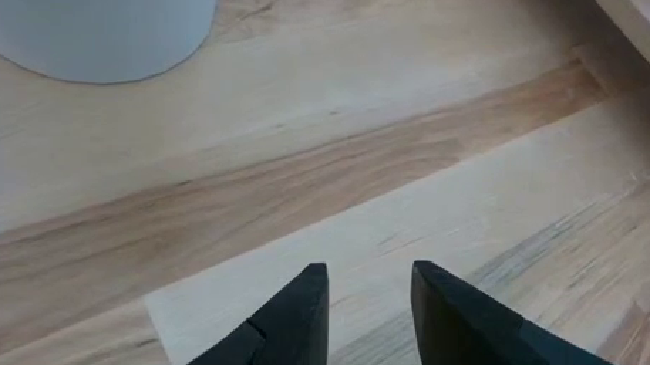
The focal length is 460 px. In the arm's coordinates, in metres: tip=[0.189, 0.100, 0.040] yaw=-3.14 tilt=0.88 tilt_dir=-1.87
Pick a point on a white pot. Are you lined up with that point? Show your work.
White pot: at (93, 12)
Spot straight below the gripper: (308, 326)
Error right in the image ≈ -0.079 m
Error up in the image ≈ 0.078 m
Image right, in the arm's axes = (cos(yaw), sin(yaw)) = (cos(-3.14), sin(-3.14)) = (-1.000, -0.002)
Image up, in the arm's axes = (-sin(yaw), cos(yaw)) = (0.002, -1.000)
Move = error right * image right + error up * image up = -0.079 * (-1.000, -0.002) + 0.078 * (0.002, -1.000) = (0.079, -0.078) m
New position = tip + move = (0.189, 0.100) + (0.079, -0.078) = (0.268, 0.022) m
Length of the move = sqrt(0.079^2 + (-0.078)^2) = 0.111 m
Lined up (within 0.02 m)? 0.111 >= 0.02, so no
